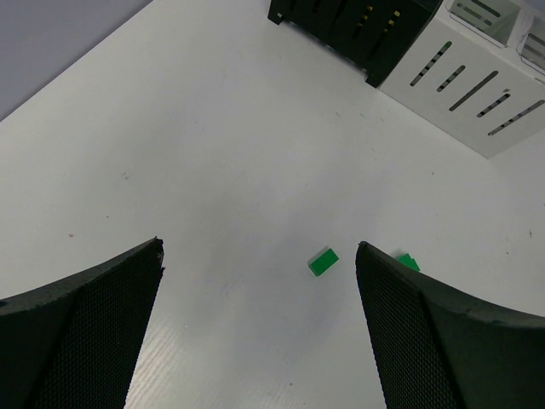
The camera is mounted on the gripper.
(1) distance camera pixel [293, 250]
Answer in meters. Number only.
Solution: 0.379
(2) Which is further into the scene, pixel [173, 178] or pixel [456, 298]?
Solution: pixel [173, 178]
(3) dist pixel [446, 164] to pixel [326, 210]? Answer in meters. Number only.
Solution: 0.195
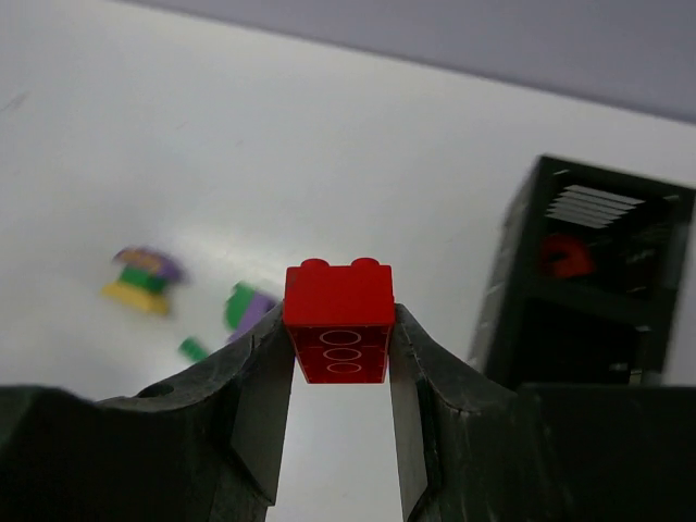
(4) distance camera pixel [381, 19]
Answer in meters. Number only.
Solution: 0.431
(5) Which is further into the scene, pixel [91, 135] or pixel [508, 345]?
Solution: pixel [91, 135]
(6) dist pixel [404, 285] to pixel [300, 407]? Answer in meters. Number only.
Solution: 0.158
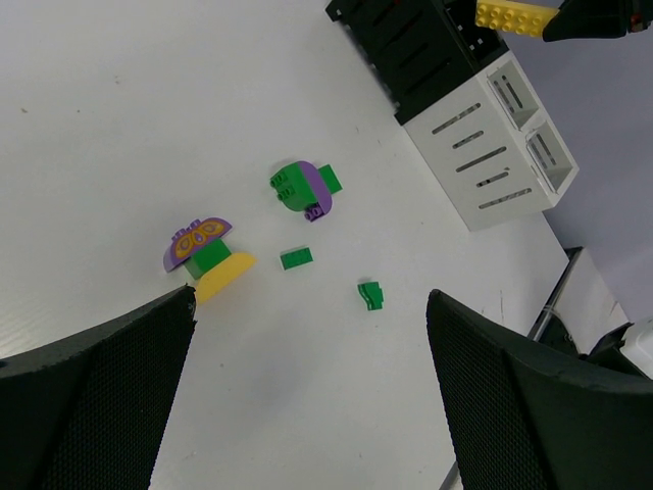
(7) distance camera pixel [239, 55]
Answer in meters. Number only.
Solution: 0.448
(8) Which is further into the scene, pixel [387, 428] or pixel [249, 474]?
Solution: pixel [387, 428]
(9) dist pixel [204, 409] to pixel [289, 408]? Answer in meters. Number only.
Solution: 0.082
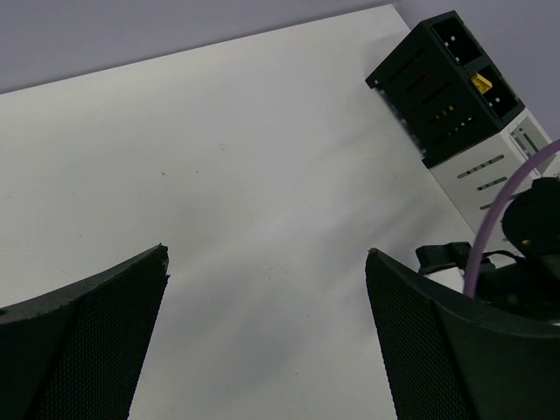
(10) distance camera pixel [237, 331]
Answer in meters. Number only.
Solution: 0.368
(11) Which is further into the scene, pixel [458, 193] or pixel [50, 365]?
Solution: pixel [458, 193]
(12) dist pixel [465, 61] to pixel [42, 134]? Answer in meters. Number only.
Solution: 0.597
